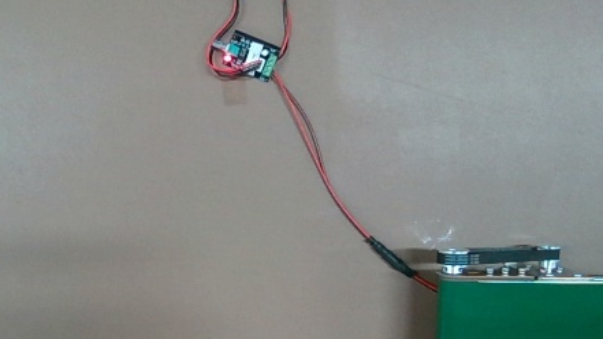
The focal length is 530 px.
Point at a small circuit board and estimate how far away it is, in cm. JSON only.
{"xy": [245, 52], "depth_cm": 51.6}
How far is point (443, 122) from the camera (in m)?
0.524
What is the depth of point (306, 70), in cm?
52.4
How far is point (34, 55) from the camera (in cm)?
53.4
